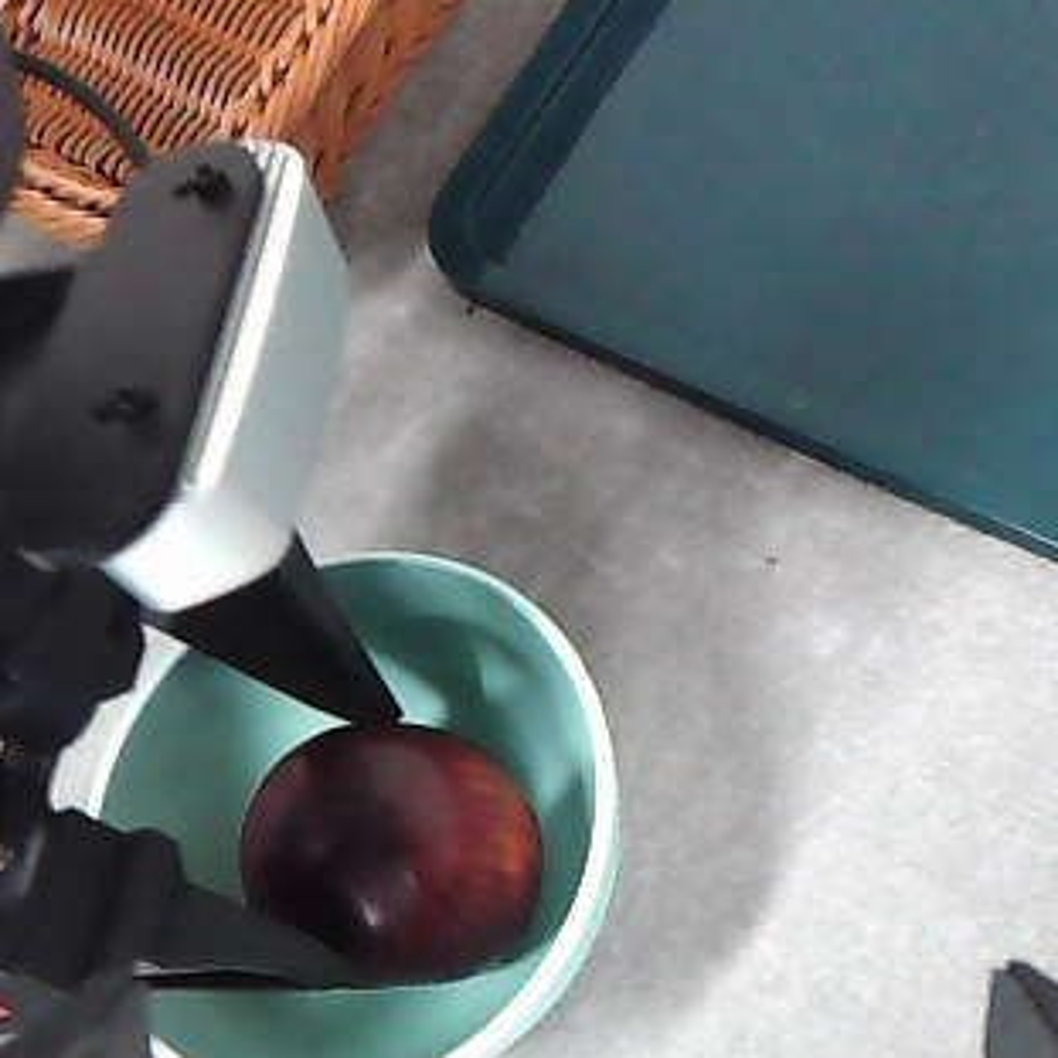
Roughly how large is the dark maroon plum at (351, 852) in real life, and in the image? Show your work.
Real span ≈ 6.3 cm
Opposite edges: (243, 852), (539, 852)
Apparent span = 539 - 243 = 296 px
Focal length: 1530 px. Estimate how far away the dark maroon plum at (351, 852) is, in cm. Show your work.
Distance from the camera = focal length · real span / apparent span = 1530 · 6.3 / 296 = 32.6 cm
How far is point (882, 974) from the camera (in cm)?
32.8
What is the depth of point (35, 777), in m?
0.26
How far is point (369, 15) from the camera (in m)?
0.40
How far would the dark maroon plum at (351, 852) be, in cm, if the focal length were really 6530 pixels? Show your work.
Distance from the camera = focal length · real span / apparent span = 6530 · 6.3 / 296 = 139.0 cm
